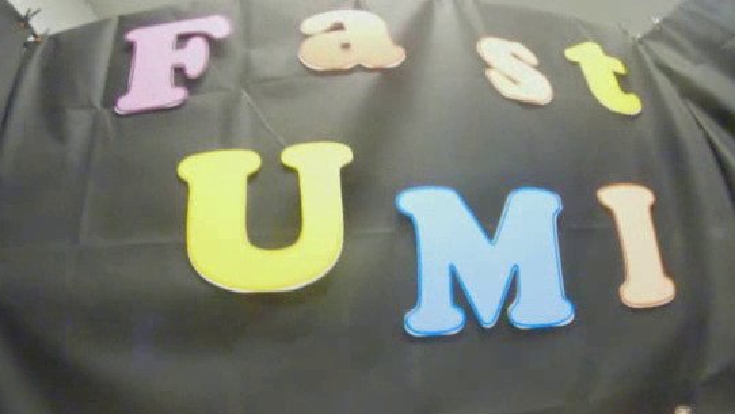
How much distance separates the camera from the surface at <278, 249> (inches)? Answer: 31.5 inches
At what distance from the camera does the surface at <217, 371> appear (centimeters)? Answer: 68.5 centimeters
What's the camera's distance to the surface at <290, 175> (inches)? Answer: 34.4 inches
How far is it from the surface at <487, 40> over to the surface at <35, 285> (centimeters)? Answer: 132.6 centimeters
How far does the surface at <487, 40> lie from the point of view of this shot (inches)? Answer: 44.4 inches
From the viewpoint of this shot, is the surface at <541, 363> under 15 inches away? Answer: no
